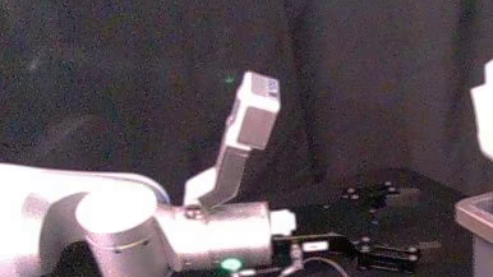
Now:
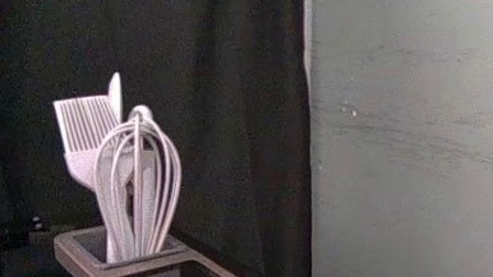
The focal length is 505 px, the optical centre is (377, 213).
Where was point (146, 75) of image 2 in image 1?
[416, 44]
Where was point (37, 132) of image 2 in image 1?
[330, 103]
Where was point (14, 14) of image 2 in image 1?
[316, 2]
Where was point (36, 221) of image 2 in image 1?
[388, 185]
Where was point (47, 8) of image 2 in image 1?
out of view
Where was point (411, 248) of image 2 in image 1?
out of view
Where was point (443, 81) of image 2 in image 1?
out of view
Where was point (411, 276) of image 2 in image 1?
out of view
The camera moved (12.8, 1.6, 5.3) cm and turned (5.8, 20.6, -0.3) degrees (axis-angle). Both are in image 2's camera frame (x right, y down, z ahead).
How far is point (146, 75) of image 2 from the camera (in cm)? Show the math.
Same point in image 1: (416, 44)
Lens distortion: small
Corrected for the turn = (416, 44) rotated by (-5.8, -20.6, 0.3) degrees = (233, 94)
Disparity in x = 233 - 146 = 87 px
Pixels from centre = 233 - 377 = -144 px
Depth = (focal length * move right - pixels from centre * move ahead) / disparity = (505 * 12.8 - (-144) * 5.3) / 87 = (6464 - (-763.2)) / 87 = 7227.2 / 87 = 83.1 cm
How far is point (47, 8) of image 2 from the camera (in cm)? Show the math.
Same point in image 1: out of view, so can't triangulate
Estimated depth: about 71.7 cm
